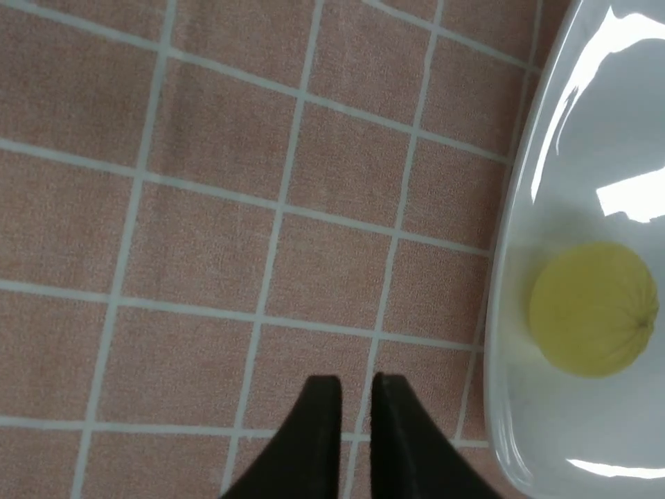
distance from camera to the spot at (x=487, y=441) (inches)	9.8
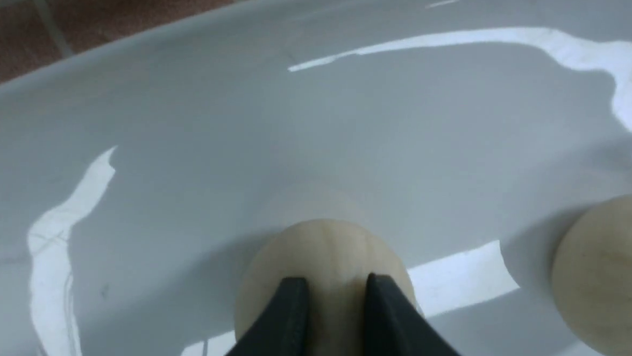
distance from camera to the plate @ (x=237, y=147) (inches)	5.7
